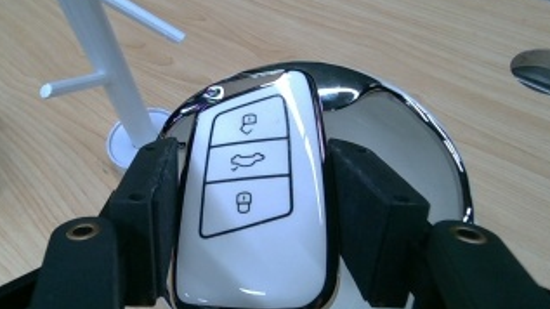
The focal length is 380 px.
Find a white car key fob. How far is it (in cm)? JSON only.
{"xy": [255, 254], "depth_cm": 9.0}
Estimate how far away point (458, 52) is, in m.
0.30
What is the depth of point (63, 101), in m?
0.34
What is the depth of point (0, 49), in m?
0.40
